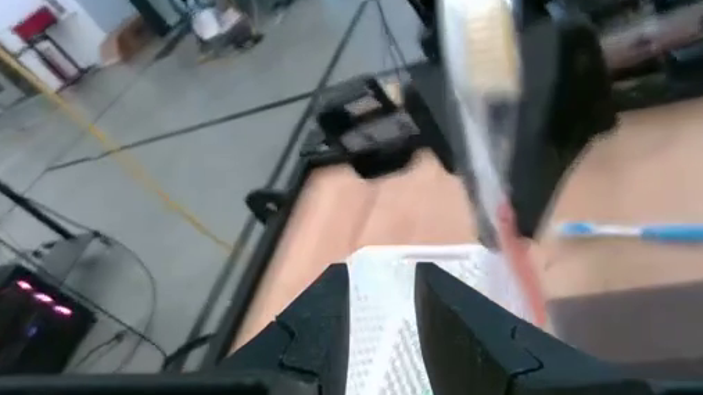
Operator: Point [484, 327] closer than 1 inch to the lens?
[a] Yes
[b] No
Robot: b
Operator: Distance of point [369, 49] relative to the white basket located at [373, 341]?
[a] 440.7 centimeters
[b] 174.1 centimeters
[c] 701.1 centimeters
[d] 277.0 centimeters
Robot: d
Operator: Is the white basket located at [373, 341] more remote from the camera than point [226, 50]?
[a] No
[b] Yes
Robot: a
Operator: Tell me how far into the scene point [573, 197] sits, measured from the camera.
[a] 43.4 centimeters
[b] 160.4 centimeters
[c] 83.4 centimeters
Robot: a
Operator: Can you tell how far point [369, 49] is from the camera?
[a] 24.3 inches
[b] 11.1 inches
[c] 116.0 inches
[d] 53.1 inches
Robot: c
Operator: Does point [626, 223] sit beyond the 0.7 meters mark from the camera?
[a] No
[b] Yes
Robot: a
